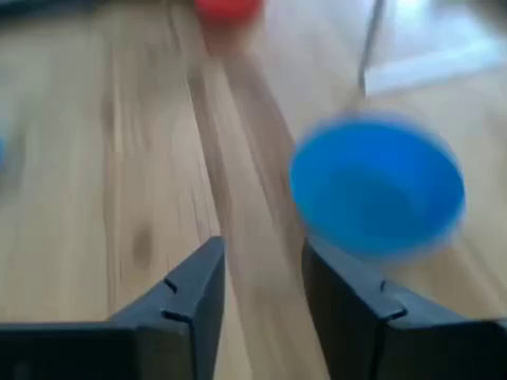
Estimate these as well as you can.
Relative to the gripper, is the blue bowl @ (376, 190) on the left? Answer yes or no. no
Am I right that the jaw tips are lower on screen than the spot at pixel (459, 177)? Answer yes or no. yes
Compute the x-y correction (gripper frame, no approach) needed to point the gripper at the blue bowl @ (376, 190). right 0.11 metres, down 0.04 metres
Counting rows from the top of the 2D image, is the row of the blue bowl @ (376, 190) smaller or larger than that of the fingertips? smaller
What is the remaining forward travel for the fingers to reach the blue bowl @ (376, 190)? 0.18 metres
